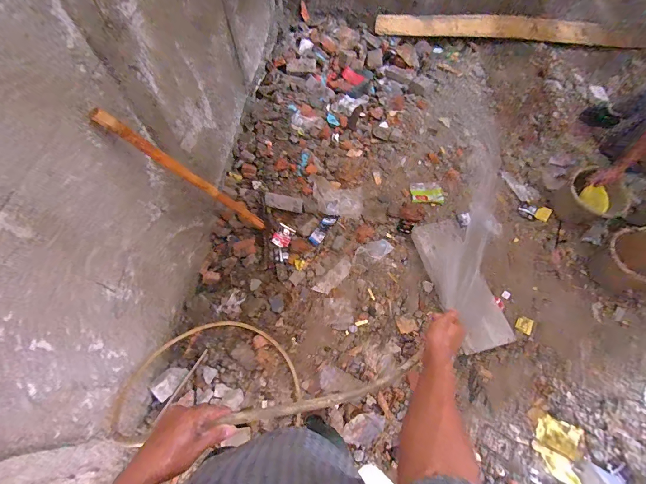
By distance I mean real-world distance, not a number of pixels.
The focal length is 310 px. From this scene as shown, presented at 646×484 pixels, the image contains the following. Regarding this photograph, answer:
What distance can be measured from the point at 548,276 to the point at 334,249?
0.98 meters

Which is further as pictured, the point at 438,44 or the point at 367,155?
the point at 438,44

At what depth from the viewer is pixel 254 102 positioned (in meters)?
1.85

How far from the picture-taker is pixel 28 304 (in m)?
0.70

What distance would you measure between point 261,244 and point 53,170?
3.011 ft

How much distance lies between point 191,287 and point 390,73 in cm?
183.2

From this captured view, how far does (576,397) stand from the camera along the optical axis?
118.5 cm

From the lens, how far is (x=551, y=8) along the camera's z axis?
1978 millimetres

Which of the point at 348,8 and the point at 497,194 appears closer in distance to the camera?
the point at 497,194

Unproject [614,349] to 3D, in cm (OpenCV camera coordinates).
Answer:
(119.3, 44.0, 125.2)

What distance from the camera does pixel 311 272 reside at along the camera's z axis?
1.47 meters

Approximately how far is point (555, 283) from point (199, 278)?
1.62 metres

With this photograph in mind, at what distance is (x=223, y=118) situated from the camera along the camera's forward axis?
5.355 feet

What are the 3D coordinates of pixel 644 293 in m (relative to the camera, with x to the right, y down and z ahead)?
(1.375, 0.220, 1.307)

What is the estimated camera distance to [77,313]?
0.82 m

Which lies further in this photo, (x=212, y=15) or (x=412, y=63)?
(x=412, y=63)

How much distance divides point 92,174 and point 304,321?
91.9cm

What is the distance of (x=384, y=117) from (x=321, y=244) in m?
0.98

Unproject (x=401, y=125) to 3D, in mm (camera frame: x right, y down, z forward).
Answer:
(486, -718, 1888)

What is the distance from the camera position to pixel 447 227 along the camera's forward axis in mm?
1465

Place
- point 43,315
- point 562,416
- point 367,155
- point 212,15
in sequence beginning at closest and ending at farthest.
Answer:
point 43,315 → point 562,416 → point 212,15 → point 367,155

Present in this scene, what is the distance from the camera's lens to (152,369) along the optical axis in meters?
1.20

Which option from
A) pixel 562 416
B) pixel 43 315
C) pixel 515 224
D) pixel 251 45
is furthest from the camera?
pixel 251 45
